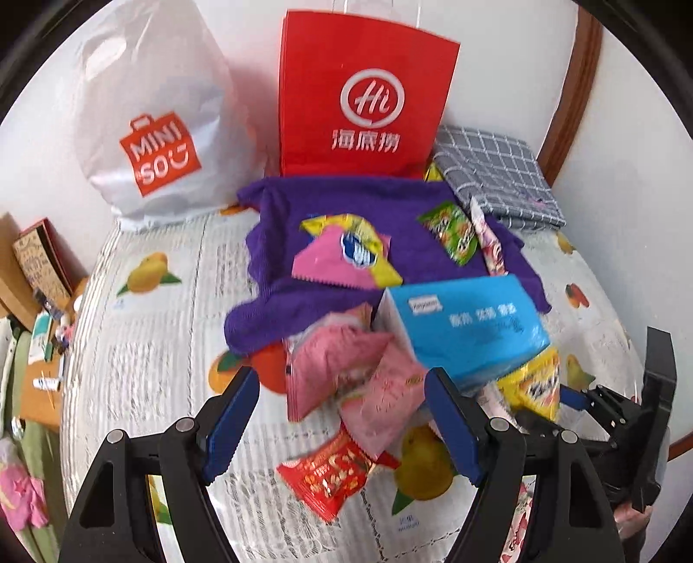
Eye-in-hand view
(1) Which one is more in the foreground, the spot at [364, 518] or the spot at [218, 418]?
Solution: the spot at [218, 418]
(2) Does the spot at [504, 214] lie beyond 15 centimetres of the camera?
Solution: yes
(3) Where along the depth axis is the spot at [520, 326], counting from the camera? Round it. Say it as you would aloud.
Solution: twenty centimetres
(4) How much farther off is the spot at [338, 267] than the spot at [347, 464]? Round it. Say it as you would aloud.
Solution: six centimetres
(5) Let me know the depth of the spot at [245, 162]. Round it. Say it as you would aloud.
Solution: thirty centimetres
